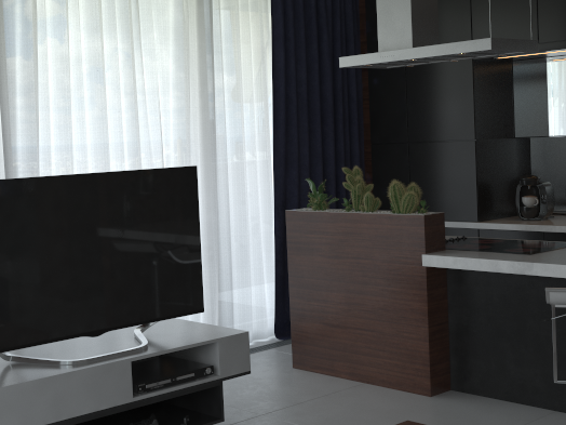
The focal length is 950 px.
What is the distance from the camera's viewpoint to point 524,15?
6224 mm

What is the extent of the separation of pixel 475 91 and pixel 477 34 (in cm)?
38

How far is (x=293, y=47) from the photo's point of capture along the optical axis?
21.9ft

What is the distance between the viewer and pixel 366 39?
718 centimetres

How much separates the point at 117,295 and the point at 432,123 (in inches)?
130

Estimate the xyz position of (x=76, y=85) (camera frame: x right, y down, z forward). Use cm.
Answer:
(-122, -75, 557)

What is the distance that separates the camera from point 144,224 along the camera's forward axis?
4309 mm

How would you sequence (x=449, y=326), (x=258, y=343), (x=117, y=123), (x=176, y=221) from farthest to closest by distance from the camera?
1. (x=258, y=343)
2. (x=117, y=123)
3. (x=449, y=326)
4. (x=176, y=221)

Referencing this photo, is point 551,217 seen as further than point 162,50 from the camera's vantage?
Yes

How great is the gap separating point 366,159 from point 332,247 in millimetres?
1898

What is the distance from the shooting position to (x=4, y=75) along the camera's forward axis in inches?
206

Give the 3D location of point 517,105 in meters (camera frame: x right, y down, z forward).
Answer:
(1.66, -0.76, 6.86)

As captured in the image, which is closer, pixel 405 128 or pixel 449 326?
pixel 449 326

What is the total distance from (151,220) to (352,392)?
5.40ft

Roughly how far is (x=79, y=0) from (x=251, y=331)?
8.16 ft

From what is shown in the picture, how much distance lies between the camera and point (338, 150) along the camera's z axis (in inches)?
278

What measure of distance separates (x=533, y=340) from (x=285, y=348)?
78.3 inches

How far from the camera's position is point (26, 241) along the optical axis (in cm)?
390

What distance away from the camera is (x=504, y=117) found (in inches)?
268

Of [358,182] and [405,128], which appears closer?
[358,182]

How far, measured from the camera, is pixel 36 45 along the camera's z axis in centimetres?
531

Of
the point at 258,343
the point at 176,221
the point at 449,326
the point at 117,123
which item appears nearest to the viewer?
the point at 176,221

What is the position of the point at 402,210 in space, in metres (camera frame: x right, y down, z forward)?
(0.64, -0.01, 5.18)
